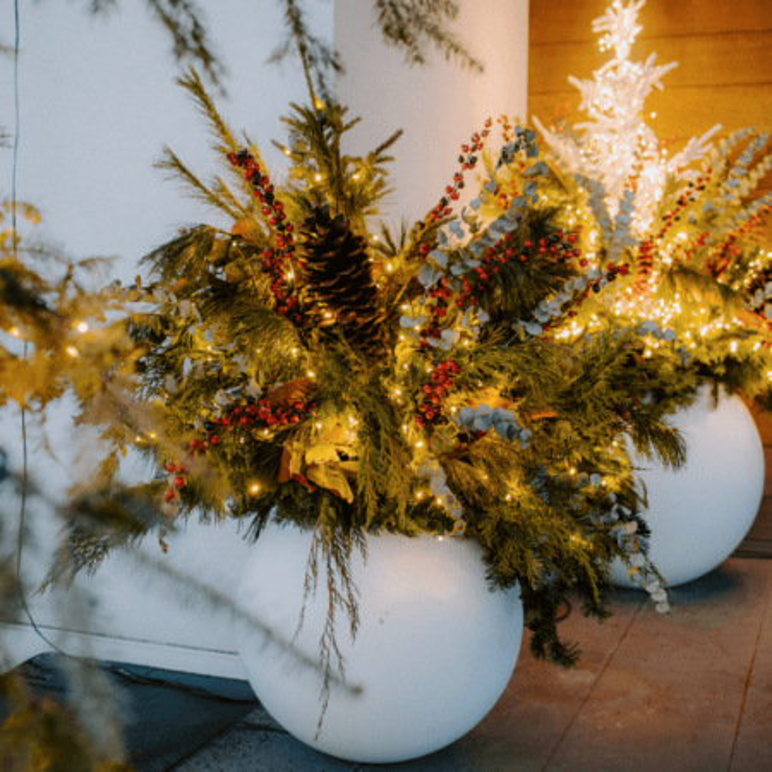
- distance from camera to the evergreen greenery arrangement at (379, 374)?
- I'd estimate 203.3 cm.
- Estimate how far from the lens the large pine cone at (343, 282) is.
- 189.1 cm or so.
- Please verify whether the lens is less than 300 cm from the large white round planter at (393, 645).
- yes
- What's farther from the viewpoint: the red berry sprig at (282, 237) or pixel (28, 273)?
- The red berry sprig at (282, 237) is the more distant one.
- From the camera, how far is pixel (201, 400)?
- Approximately 196.9 cm.
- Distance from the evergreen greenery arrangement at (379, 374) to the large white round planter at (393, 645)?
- 46.3 cm or so.
